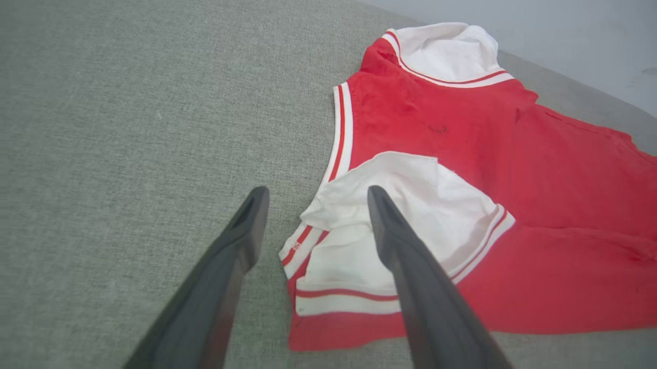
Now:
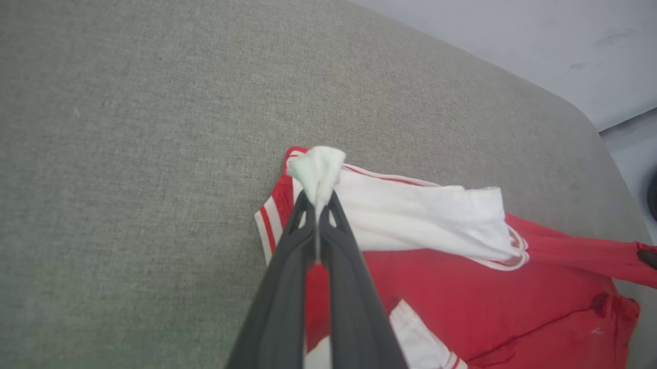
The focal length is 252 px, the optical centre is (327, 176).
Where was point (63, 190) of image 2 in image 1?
[147, 184]
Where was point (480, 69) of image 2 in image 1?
[539, 75]
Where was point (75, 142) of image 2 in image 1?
[157, 142]
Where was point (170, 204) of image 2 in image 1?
[238, 200]
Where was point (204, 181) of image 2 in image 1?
[268, 180]
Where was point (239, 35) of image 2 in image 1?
[298, 47]
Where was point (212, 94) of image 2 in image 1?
[275, 101]
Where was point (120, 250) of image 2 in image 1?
[194, 240]
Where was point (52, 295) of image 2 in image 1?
[132, 279]
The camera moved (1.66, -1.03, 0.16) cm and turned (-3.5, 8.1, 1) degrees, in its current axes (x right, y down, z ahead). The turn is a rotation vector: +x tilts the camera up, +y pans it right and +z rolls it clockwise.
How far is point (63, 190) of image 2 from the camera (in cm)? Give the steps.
Same point in image 1: (147, 184)
Lens distortion: too large to triangulate
Depth by eye ≈ 14.0 cm
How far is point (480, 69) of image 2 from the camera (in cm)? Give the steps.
Same point in image 1: (539, 75)
Lens distortion: too large to triangulate
Depth by eye ≈ 38.8 cm
